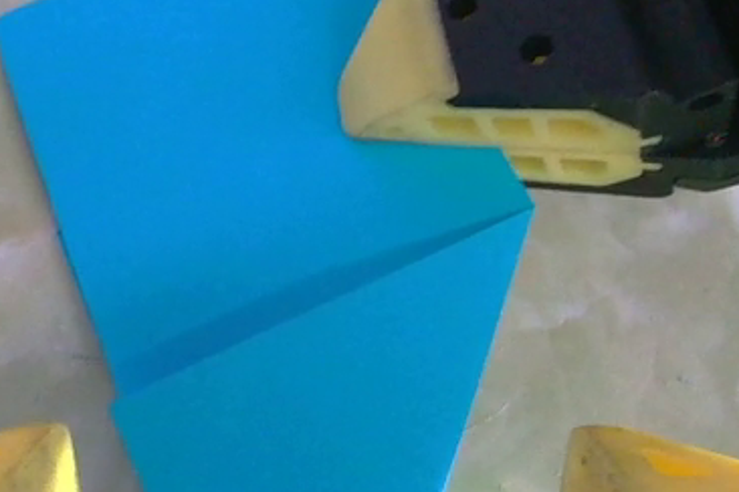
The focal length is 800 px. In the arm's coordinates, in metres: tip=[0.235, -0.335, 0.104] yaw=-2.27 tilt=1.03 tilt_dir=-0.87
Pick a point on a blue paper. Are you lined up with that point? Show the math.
Blue paper: pixel (293, 456)
Spot straight below the gripper: (224, 485)
Error right in the picture ~ 0.013 m
Error up in the picture ~ 0.005 m
Picture right, in the arm's axes = (cos(yaw), sin(yaw)) = (cos(-2.27), sin(-2.27)) = (-0.644, -0.765)
Picture up, in the arm's axes = (-sin(yaw), cos(yaw)) = (0.765, -0.644)
Move = error right * picture right + error up * picture up = 0.013 * (-0.644, -0.765) + 0.005 * (0.765, -0.644) = (-0.005, -0.013) m
Target = tip + move = (0.235, -0.335) + (-0.005, -0.013) = (0.230, -0.348) m
Length of the move = sqrt((-0.005)**2 + (-0.013)**2) = 0.014 m
Lined up (within 0.02 m)? 0.014 < 0.02, so yes
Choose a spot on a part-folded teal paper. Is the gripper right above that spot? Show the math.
Part-folded teal paper: pixel (239, 234)
Spot straight below the gripper: (224, 485)
Error right in the picture ~ -0.001 m
Error up in the picture ~ 0.051 m
Picture right, in the arm's axes = (cos(yaw), sin(yaw)) = (cos(-2.27), sin(-2.27)) = (-0.644, -0.765)
Picture up, in the arm's axes = (-sin(yaw), cos(yaw)) = (0.765, -0.644)
Move = error right * picture right + error up * picture up = -0.001 * (-0.644, -0.765) + 0.051 * (0.765, -0.644) = (0.040, -0.032) m
Target = tip + move = (0.235, -0.335) + (0.040, -0.032) = (0.275, -0.367) m
Length of the move = sqrt(0.040**2 + (-0.032)**2) = 0.051 m
Lined up (within 0.02 m)? 0.051 >= 0.02, so no
